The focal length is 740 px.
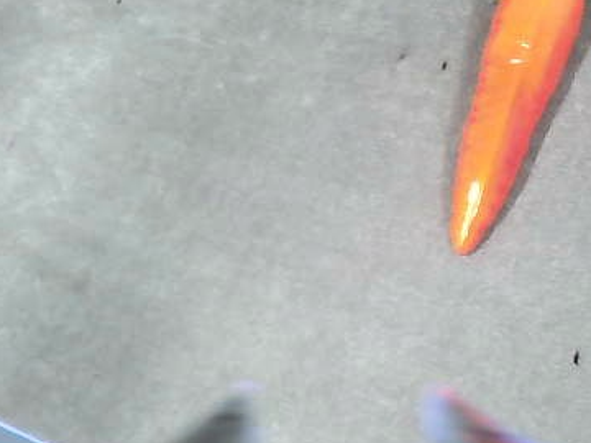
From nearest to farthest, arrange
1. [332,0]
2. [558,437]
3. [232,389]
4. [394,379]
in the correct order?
1. [558,437]
2. [394,379]
3. [232,389]
4. [332,0]

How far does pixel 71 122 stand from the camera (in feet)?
1.499

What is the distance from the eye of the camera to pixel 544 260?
33.5 centimetres

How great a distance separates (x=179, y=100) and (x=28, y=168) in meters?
0.101

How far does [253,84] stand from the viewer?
424 millimetres

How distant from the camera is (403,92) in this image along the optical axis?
0.392m

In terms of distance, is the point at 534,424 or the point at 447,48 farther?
the point at 447,48

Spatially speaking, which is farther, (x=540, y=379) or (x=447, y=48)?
(x=447, y=48)

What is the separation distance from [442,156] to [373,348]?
4.07 inches

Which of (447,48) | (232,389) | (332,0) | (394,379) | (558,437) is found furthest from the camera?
(332,0)

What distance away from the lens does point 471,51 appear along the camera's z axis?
38.7 cm

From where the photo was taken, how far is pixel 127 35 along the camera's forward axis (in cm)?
46.8

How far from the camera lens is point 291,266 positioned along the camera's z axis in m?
0.376

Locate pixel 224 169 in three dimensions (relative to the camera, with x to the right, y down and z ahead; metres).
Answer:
(-0.039, -0.028, 0.410)

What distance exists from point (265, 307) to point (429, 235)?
9.0 centimetres

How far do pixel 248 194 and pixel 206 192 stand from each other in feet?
0.083

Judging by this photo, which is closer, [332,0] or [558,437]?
[558,437]

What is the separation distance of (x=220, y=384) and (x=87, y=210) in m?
0.134

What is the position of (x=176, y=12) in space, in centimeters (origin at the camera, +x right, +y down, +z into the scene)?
(-7.1, -12.6, 46.2)

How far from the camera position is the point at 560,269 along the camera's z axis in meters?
0.331

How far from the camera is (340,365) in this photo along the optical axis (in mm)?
349

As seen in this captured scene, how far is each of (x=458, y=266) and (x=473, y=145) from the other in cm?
5.8

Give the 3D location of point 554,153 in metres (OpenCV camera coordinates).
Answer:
(0.125, -0.033, 0.352)
